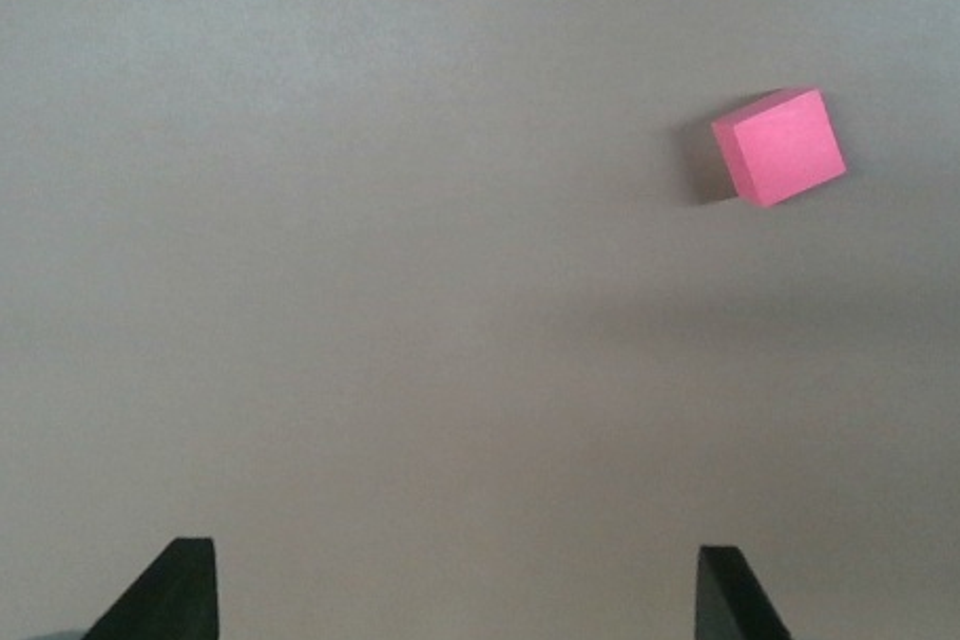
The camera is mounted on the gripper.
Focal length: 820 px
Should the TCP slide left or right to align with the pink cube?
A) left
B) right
B
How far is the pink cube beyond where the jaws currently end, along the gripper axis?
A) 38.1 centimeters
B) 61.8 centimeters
A
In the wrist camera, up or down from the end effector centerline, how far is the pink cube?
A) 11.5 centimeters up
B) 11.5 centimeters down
A
